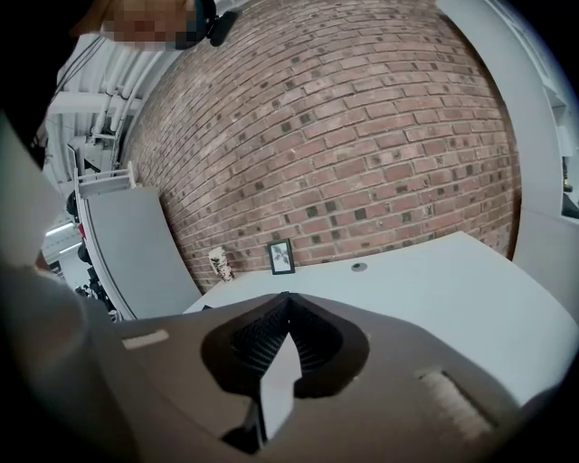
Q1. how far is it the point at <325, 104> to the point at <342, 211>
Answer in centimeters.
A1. The Euclidean distance from the point at <325, 104> to the point at <342, 211> measures 40.6 centimeters.

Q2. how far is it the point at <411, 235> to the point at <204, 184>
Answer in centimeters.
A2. The Euclidean distance from the point at <411, 235> to the point at <204, 184> measures 100.3 centimeters.

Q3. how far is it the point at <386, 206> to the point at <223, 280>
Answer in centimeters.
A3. The Euclidean distance from the point at <386, 206> to the point at <223, 280> measures 88.2 centimeters.

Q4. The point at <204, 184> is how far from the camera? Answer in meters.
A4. In this image, the depth of the point at <204, 184> is roughly 0.659 meters.

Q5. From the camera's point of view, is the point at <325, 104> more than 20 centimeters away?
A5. yep

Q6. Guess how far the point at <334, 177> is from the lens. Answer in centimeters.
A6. The camera is separated from the point at <334, 177> by 46.8 centimeters.

